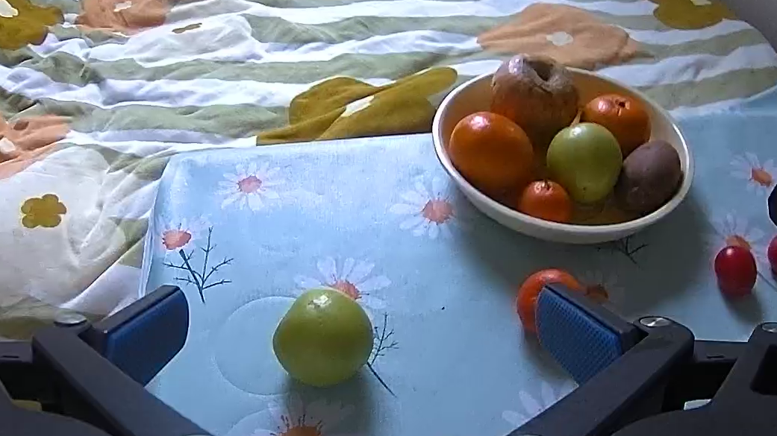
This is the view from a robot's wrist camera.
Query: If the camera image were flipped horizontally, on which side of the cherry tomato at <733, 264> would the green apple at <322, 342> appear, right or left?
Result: right
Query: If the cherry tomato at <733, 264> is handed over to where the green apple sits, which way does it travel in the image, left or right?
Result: left
